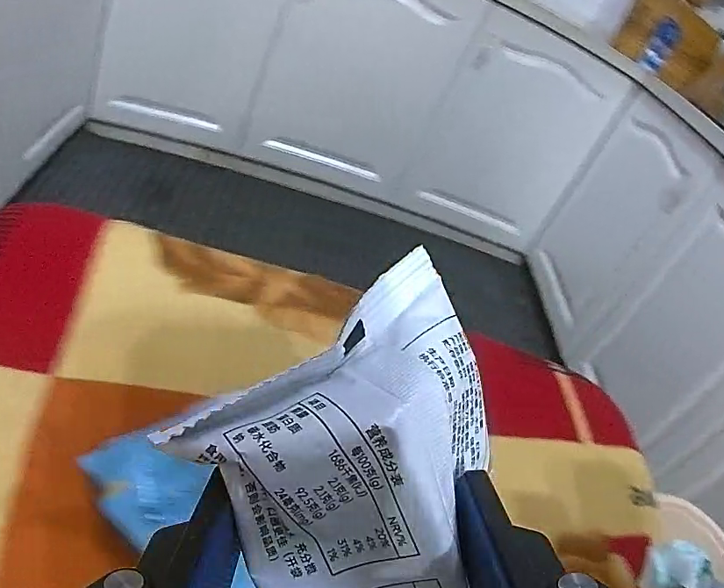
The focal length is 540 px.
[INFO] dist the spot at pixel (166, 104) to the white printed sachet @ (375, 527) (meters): 1.47
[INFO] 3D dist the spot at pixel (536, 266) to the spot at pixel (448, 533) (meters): 1.57
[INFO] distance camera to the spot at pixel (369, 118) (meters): 1.39
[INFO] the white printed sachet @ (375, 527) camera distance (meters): 0.10
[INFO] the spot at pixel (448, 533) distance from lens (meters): 0.10
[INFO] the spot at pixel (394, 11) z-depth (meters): 1.20
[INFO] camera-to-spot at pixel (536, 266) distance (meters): 1.58
